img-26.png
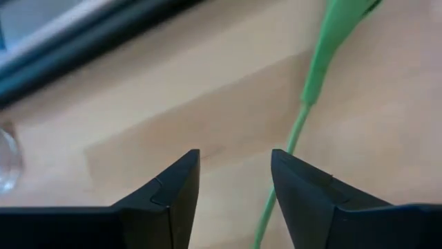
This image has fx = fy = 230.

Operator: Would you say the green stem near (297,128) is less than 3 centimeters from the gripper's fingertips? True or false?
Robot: False
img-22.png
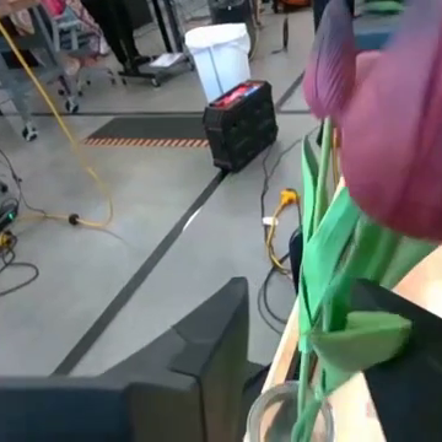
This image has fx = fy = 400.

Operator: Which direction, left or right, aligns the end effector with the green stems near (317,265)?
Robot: Right, no doubt.
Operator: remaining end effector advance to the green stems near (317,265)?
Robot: It's 6 centimeters.
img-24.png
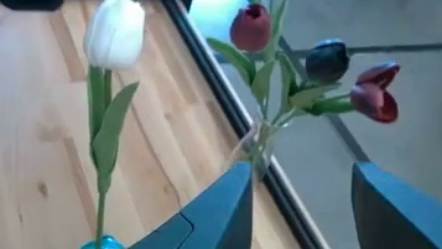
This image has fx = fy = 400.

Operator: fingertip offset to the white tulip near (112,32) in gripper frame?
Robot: Move 11 centimeters to the left, 2 centimeters up and 15 centimeters forward.
